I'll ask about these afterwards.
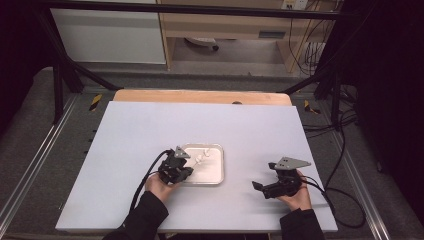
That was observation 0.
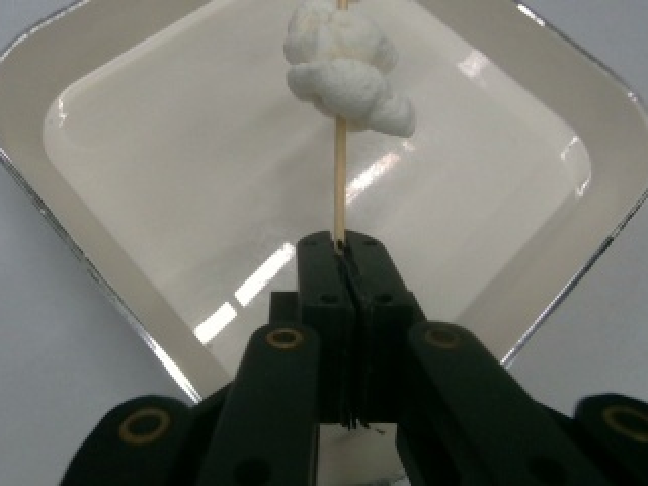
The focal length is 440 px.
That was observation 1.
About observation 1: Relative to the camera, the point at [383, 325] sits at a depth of 74 mm.
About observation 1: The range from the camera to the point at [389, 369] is 74 mm.
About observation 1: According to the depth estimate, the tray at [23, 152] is 110 mm from the camera.
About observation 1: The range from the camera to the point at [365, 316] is 74 mm.
